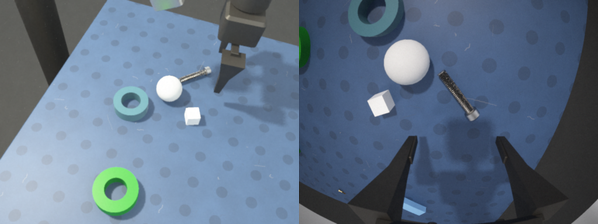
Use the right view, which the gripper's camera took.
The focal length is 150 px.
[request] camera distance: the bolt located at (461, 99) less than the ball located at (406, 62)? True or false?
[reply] False.
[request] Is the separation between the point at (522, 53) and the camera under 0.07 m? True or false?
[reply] False.
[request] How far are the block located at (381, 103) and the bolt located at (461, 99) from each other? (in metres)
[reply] 0.085 m.
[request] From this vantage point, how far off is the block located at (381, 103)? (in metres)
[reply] 0.155 m.
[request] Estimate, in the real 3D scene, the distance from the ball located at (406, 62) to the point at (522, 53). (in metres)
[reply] 0.122 m.
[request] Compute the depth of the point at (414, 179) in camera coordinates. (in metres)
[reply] 0.235 m.
